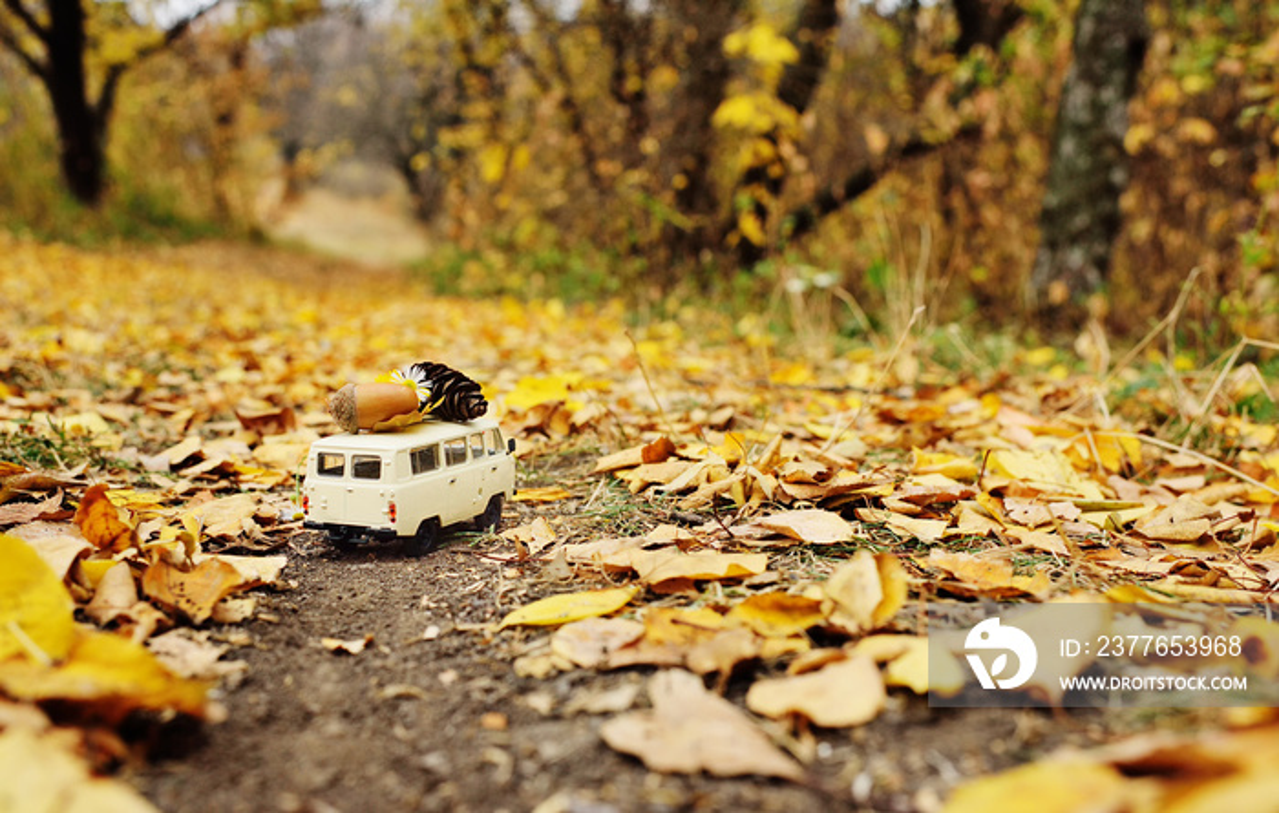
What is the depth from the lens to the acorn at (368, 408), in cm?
45.2
